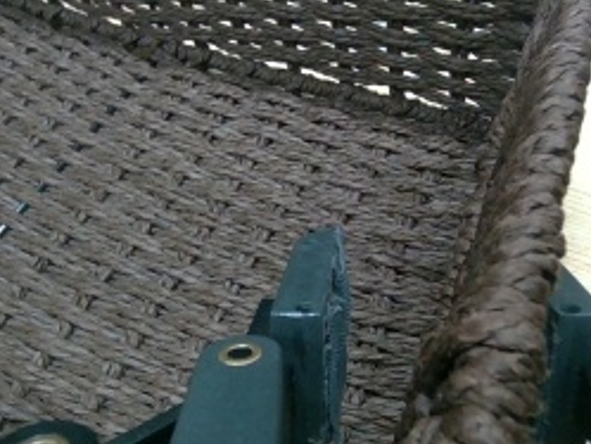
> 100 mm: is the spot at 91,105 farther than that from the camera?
Yes.
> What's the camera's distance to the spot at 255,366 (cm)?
Approximately 6.8 cm.
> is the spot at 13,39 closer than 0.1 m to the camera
No.
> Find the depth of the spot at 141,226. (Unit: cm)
Approximately 20.5 cm.
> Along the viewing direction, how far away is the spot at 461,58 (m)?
Approximately 0.200 m.
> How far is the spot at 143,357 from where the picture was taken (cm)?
Approximately 17.4 cm.
